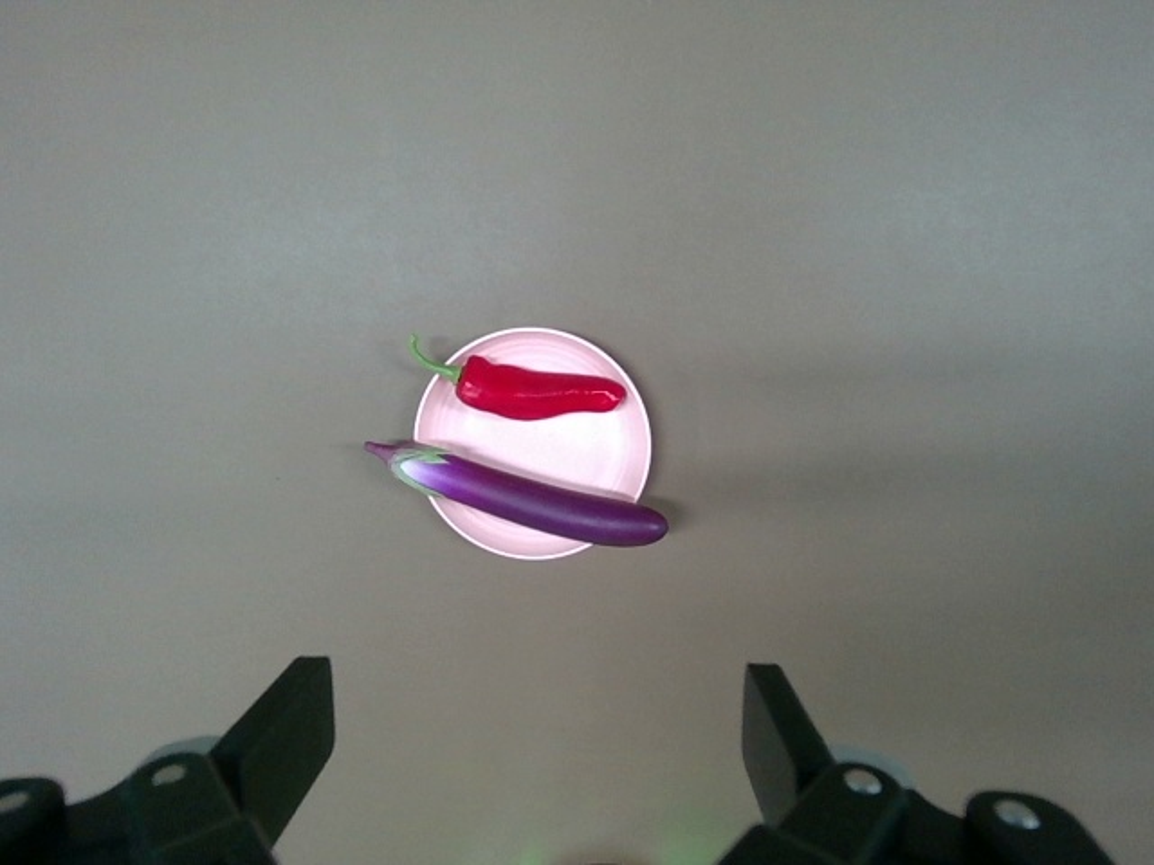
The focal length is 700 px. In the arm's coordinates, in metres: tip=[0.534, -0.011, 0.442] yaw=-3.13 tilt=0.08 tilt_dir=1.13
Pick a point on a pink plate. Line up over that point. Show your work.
Pink plate: at (583, 451)
Where the gripper would land: (588, 432)
Error right in the image ≈ -0.005 m
Error up in the image ≈ -0.016 m
Image right, in the arm's axes = (cos(yaw), sin(yaw)) = (cos(-3.13), sin(-3.13)) = (-1.000, -0.012)
Image up, in the arm's axes = (-sin(yaw), cos(yaw)) = (0.012, -1.000)
Move = error right × image right + error up × image up = -0.005 × (-1.000, -0.012) + (-0.016) × (0.012, -1.000) = (0.005, 0.016) m
Target = tip + move = (0.534, -0.011) + (0.005, 0.016) = (0.539, 0.005) m
Length of the move = √(0.005² + 0.016²) = 0.017 m
Lined up already (within 0.02 m)? 0.017 < 0.02, so yes
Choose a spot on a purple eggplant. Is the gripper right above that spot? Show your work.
Purple eggplant: at (550, 509)
Where the gripper would land: (588, 432)
Error right in the image ≈ -0.030 m
Error up in the image ≈ -0.054 m
Image right, in the arm's axes = (cos(yaw), sin(yaw)) = (cos(-3.13), sin(-3.13)) = (-1.000, -0.012)
Image up, in the arm's axes = (-sin(yaw), cos(yaw)) = (0.012, -1.000)
Move = error right × image right + error up × image up = -0.030 × (-1.000, -0.012) + (-0.054) × (0.012, -1.000) = (0.029, 0.054) m
Target = tip + move = (0.534, -0.011) + (0.029, 0.054) = (0.563, 0.043) m
Length of the move = √(0.029² + 0.054²) = 0.061 m
Lined up (within 0.02 m)? 0.061 ≥ 0.02, so no
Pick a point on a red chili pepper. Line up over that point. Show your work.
Red chili pepper: at (511, 391)
Where the gripper would land: (588, 432)
Error right in the image ≈ -0.060 m
Error up in the image ≈ 0.039 m
Image right, in the arm's axes = (cos(yaw), sin(yaw)) = (cos(-3.13), sin(-3.13)) = (-1.000, -0.012)
Image up, in the arm's axes = (-sin(yaw), cos(yaw)) = (0.012, -1.000)
Move = error right × image right + error up × image up = -0.060 × (-1.000, -0.012) + 0.039 × (0.012, -1.000) = (0.060, -0.038) m
Target = tip + move = (0.534, -0.011) + (0.060, -0.038) = (0.594, -0.049) m
Length of the move = √(0.060² + (-0.038)²) = 0.071 m
Lined up already (within 0.02 m)? 0.071 ≥ 0.02, so no
